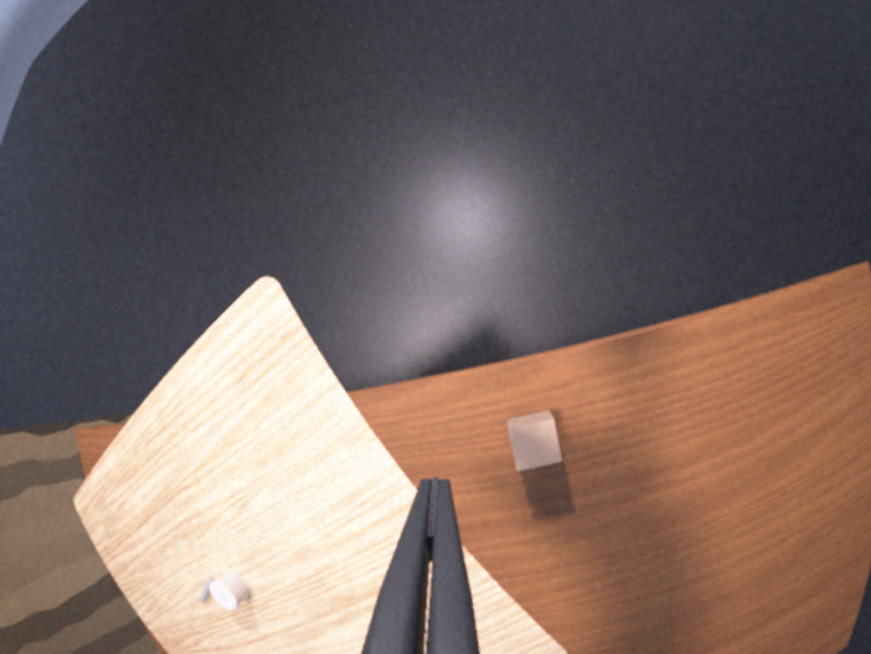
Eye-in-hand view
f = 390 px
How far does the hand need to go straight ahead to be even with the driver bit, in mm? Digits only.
54
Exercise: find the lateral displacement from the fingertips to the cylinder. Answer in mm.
left 204
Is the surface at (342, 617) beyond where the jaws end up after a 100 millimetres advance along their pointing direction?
No.
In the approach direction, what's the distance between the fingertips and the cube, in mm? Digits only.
86
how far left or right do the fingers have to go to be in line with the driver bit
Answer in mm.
left 254
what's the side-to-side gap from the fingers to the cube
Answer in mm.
right 52
